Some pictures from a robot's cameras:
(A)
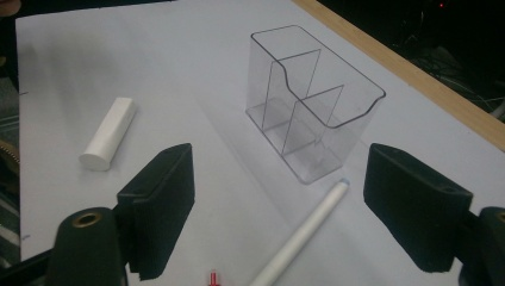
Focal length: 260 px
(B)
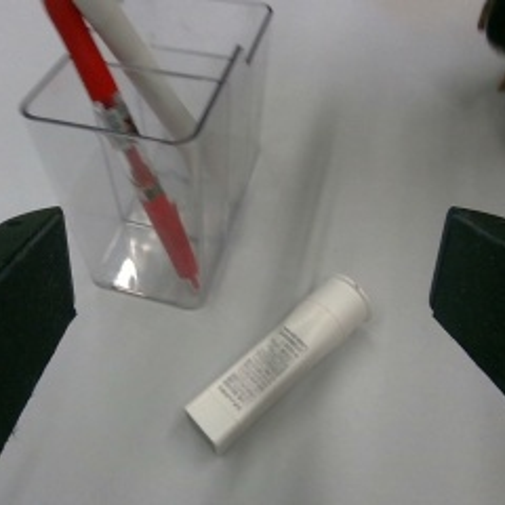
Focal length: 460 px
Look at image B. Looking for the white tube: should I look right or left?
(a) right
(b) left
a
